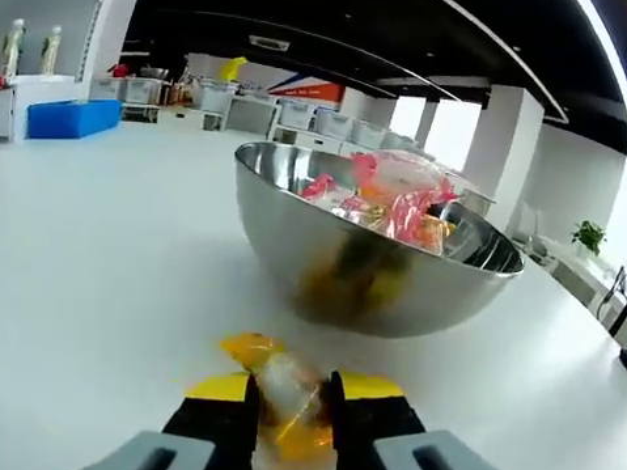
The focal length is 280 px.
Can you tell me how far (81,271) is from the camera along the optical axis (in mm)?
138

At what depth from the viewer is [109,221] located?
0.202m

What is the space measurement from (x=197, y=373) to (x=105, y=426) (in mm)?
54

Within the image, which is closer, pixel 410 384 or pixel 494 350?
pixel 410 384

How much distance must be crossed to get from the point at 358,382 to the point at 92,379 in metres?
0.117

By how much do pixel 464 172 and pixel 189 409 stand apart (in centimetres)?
474.5

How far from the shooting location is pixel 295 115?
6.967 feet

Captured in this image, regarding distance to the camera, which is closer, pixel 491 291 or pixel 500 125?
pixel 491 291

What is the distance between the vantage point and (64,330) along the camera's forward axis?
0.095 m

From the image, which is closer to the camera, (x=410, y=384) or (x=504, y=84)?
(x=410, y=384)

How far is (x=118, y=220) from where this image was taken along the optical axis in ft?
0.687

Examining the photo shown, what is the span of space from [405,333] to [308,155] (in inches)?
6.36

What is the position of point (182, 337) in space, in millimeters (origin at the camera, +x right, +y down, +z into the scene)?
(-70, 55, 130)

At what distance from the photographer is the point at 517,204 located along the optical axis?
370.9 cm

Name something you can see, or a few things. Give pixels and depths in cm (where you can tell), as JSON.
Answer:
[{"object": "white table", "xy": [33, 275]}, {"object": "yellow-wrapped marshmallow", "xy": [286, 396], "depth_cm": 8.8}, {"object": "bowl", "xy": [381, 282], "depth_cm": 9.9}]

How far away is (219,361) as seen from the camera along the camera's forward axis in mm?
124

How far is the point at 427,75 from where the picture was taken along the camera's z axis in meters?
4.403

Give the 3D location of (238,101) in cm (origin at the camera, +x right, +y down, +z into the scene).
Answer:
(-57.5, -106.5, 195.3)
